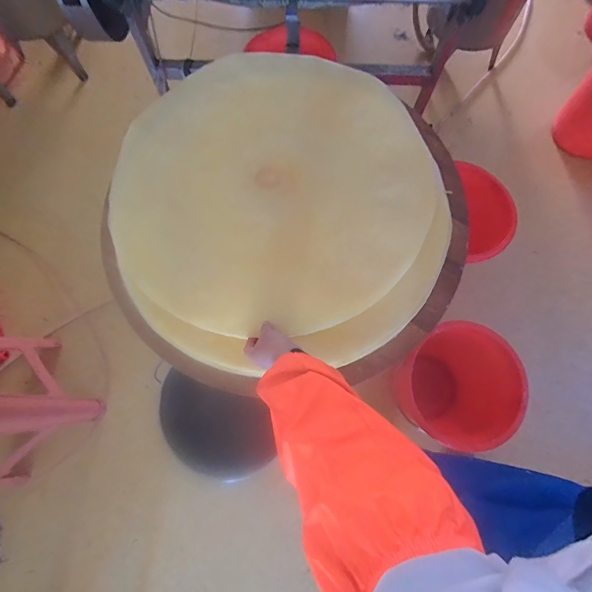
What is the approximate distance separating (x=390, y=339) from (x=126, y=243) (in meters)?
0.538

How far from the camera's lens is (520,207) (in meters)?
1.267

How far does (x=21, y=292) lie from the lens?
1265 millimetres

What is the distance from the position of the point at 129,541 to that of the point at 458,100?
208.9cm

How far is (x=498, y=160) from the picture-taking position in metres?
1.386

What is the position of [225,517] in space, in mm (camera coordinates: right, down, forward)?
(-235, 742, 1133)

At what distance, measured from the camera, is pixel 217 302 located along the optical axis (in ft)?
2.110

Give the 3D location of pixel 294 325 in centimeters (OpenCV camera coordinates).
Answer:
(-0.2, 5.5, 62.5)

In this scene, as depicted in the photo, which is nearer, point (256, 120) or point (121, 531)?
point (256, 120)

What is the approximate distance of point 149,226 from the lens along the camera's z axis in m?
0.675

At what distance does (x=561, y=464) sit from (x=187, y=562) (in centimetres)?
120.7

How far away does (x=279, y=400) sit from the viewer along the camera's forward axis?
1.309 ft

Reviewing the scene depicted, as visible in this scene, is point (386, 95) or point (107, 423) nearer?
point (386, 95)

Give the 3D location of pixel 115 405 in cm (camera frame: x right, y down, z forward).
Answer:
(-61.3, 37.1, 114.4)

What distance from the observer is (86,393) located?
1.137 meters

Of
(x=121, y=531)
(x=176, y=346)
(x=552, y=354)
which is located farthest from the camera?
(x=552, y=354)

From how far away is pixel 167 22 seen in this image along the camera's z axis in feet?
3.396

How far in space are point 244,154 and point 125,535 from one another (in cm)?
115.1

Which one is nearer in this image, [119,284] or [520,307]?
[119,284]

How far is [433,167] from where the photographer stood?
70.7 cm

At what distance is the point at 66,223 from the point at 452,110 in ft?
5.582

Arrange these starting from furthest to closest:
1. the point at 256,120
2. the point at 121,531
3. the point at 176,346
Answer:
the point at 121,531
the point at 256,120
the point at 176,346

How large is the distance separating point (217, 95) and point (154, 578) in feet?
4.453
